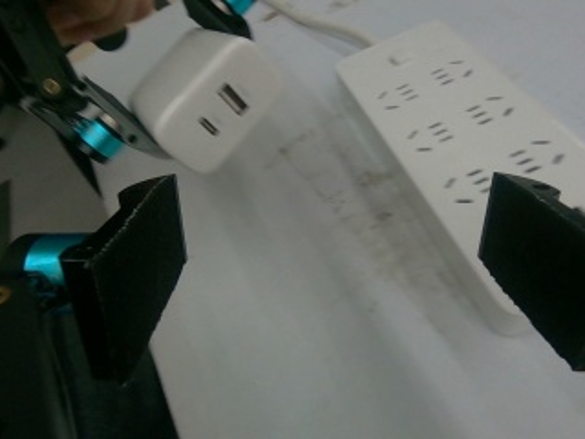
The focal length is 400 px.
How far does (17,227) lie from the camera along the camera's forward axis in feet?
4.144

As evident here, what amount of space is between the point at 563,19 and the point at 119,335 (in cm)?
36.8

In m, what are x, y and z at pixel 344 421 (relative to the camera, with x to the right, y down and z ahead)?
(0.025, 0.097, 0.190)

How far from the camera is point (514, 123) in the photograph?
0.221 metres

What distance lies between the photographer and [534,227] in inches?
3.52

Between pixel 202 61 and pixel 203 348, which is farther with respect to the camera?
pixel 203 348

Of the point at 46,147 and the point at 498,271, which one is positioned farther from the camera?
the point at 46,147

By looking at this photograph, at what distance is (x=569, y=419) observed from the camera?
166 mm

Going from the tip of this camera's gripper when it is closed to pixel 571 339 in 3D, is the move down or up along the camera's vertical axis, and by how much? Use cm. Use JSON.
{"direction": "down", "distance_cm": 1.8}

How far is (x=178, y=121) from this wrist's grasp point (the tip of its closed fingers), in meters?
0.065

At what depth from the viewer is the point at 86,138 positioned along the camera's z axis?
0.155 metres

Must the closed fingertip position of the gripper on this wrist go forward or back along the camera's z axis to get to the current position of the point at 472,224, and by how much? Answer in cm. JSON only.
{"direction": "forward", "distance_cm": 8.3}

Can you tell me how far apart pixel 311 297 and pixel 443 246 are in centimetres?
7.9

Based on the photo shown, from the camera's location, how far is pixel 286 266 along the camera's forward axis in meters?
0.246

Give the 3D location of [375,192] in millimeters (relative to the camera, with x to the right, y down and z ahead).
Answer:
(54, -17, 257)

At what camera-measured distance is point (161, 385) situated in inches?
8.92

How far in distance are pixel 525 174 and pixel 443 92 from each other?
0.078 metres

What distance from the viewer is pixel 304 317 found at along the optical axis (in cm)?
22.4

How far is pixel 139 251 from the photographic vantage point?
87 millimetres

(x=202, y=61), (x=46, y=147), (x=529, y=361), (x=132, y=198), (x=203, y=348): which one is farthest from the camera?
(x=46, y=147)

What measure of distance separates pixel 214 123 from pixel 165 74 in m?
0.032

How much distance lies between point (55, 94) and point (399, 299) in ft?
0.605

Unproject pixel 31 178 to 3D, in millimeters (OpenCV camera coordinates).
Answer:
(-903, -143, 1390)

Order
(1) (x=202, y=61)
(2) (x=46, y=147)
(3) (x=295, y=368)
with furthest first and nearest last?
1. (2) (x=46, y=147)
2. (3) (x=295, y=368)
3. (1) (x=202, y=61)

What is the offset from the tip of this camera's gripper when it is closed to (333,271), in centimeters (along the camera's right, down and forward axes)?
(1.3, 2.4, 12.3)

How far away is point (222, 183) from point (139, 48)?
0.843 ft

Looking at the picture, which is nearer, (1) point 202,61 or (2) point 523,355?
(1) point 202,61
